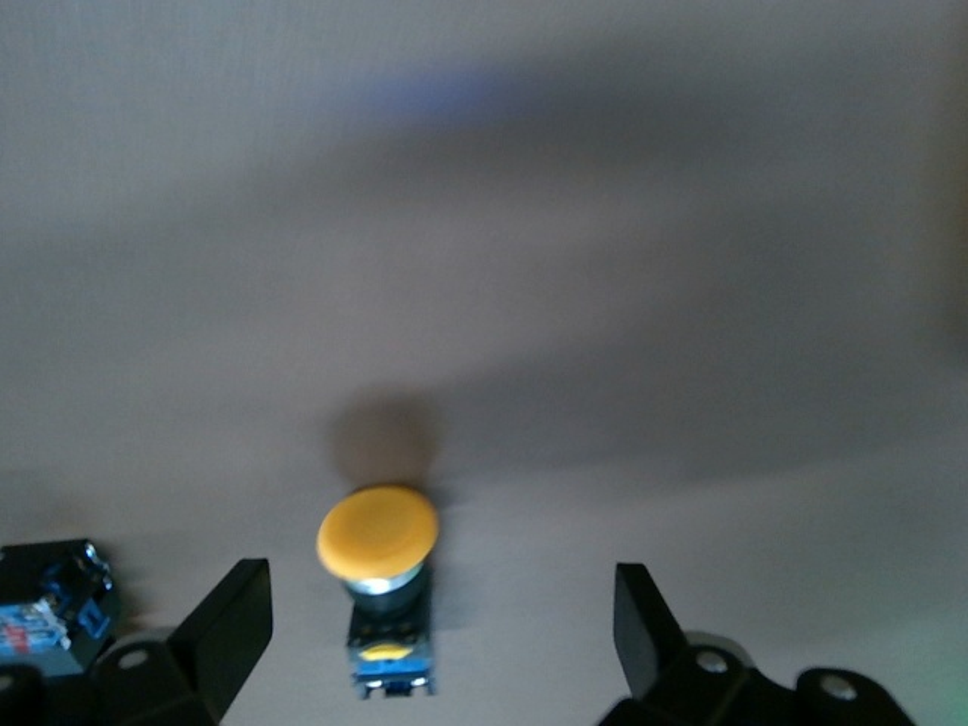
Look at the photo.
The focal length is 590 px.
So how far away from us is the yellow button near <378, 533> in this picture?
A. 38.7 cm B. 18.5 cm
B
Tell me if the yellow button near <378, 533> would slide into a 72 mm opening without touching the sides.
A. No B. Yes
B
